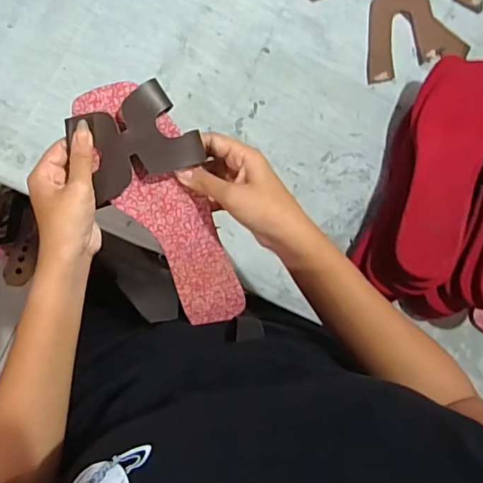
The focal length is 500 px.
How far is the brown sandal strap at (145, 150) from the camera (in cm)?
40.9
